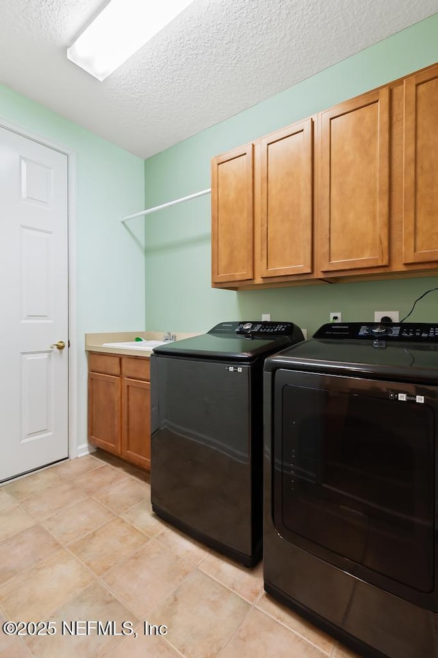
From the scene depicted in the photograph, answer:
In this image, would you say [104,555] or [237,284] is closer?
[104,555]

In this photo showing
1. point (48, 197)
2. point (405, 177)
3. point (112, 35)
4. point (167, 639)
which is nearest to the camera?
point (167, 639)

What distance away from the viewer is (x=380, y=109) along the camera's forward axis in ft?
4.84

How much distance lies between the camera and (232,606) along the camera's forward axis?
1.25 m

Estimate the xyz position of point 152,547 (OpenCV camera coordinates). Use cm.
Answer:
(-34, 111, 157)

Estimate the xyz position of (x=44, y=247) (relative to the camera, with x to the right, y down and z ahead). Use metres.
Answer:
(-1.34, -0.62, 2.37)

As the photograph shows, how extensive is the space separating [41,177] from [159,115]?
40.6 inches

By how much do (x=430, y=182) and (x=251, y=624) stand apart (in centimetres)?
196

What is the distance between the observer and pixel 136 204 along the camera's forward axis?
9.98 feet

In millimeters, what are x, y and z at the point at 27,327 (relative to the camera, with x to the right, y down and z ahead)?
(-1420, -8, 2279)

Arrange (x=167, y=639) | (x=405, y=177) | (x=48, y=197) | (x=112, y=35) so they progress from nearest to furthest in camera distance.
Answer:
(x=167, y=639) → (x=405, y=177) → (x=112, y=35) → (x=48, y=197)

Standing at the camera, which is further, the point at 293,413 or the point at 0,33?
the point at 0,33

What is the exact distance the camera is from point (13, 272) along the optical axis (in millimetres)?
2191

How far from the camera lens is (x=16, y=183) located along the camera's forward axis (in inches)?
86.4

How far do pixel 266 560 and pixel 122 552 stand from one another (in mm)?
740

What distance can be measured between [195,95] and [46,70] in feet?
3.17

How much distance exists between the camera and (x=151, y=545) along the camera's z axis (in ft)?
5.20

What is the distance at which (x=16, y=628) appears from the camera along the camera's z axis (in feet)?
3.80

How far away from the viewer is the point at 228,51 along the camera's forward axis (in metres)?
1.84

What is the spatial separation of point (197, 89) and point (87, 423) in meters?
2.71

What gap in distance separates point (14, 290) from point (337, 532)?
240cm

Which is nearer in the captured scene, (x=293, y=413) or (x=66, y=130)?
(x=293, y=413)

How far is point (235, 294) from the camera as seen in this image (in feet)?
7.94
